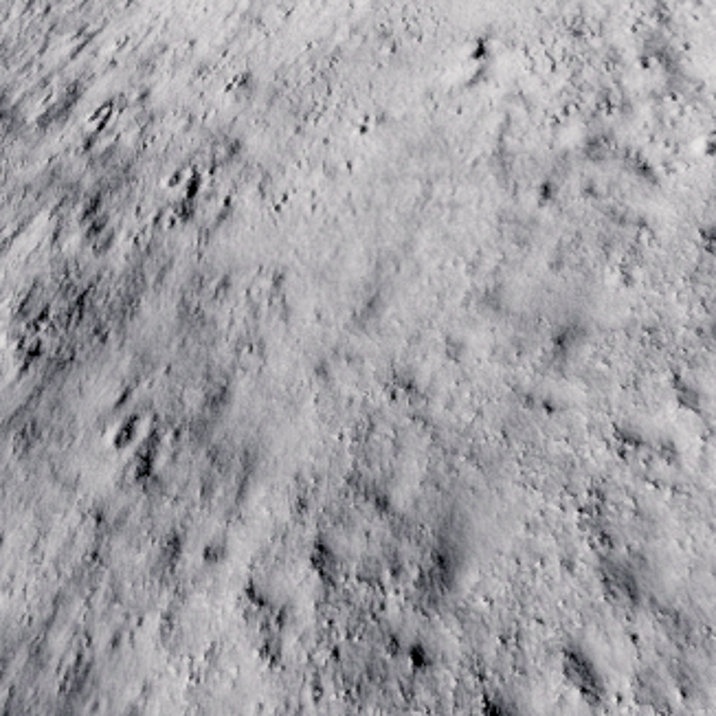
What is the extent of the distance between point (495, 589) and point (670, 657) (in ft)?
7.71

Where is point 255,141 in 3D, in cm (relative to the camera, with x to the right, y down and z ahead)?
(-257, -585, 2011)

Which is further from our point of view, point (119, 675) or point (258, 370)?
point (258, 370)

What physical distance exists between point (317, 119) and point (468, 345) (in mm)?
10054

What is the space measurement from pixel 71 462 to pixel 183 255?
5709 mm

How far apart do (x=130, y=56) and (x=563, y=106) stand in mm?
19785

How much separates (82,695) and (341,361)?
6.48m

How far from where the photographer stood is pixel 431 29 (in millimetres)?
20113

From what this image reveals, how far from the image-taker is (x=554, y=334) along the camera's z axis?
11.4 meters

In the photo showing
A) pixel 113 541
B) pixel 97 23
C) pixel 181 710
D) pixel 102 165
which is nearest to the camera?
pixel 181 710

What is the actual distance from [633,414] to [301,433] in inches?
221

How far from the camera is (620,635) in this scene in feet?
25.4

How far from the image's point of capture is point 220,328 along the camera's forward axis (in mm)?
15385

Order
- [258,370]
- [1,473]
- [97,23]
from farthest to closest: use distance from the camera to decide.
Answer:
1. [97,23]
2. [1,473]
3. [258,370]

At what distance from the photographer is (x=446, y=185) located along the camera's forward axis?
15267 mm

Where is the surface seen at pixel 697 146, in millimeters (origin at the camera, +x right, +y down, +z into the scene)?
(6463, -4030, 12583)

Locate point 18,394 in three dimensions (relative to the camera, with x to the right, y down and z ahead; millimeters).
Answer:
(-7208, 835, 16887)

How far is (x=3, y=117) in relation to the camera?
30.2m

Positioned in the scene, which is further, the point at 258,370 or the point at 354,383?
the point at 258,370

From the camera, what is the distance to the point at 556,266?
1235cm

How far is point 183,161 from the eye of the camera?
69.2 feet

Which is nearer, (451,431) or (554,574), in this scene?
(554,574)

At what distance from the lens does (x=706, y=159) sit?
1227 centimetres
